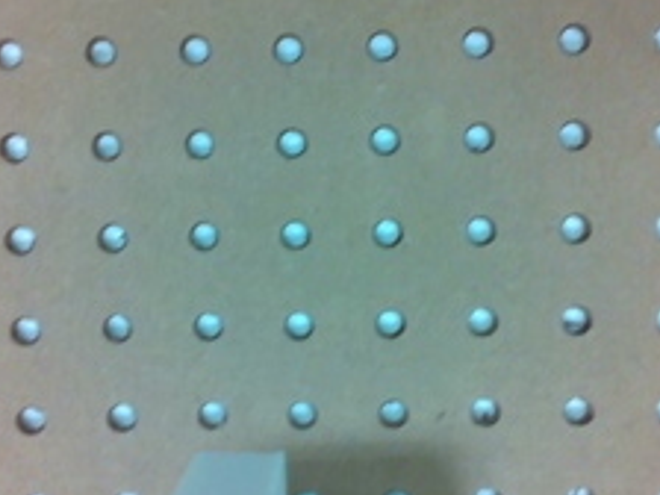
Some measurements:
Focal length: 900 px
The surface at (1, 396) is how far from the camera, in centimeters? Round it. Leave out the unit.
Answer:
25
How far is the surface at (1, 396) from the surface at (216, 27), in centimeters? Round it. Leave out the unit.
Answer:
12
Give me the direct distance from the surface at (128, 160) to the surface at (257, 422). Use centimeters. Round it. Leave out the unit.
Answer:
8
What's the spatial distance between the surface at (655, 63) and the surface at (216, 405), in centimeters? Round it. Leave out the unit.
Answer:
15
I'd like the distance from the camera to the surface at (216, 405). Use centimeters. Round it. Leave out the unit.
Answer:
25
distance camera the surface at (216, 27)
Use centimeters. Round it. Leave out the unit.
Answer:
24
